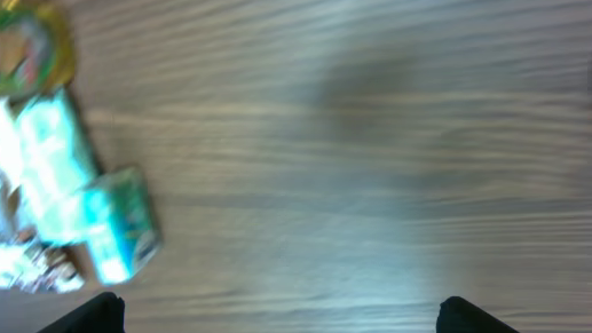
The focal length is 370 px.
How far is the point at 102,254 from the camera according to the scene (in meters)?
0.273

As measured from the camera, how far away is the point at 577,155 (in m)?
0.234

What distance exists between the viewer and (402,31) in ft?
0.762

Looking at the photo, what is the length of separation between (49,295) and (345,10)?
399 millimetres

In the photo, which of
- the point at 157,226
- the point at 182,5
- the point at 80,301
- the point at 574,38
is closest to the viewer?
the point at 574,38

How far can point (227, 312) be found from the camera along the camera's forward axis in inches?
13.25

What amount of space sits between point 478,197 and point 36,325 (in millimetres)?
467

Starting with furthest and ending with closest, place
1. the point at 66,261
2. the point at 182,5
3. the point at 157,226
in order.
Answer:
the point at 66,261
the point at 157,226
the point at 182,5

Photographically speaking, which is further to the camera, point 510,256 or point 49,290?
point 49,290

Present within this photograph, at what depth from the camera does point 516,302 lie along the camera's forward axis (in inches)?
10.81

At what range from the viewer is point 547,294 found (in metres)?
0.267

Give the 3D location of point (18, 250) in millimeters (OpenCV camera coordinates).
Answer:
(-241, 73, 315)

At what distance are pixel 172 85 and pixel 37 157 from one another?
0.127m

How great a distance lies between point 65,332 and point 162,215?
10.07 inches

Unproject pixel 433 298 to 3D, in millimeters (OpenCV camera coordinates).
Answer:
(108, 103, 288)

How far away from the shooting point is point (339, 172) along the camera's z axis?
270 mm

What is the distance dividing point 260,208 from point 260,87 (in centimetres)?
9.5

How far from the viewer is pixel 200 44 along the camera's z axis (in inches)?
10.23

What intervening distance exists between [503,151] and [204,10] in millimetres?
219

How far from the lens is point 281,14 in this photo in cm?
24.3

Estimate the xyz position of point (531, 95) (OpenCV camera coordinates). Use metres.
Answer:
(0.144, -0.043, 0.229)

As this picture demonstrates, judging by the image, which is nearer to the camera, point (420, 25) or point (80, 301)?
point (420, 25)

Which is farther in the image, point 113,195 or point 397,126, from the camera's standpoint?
point 113,195
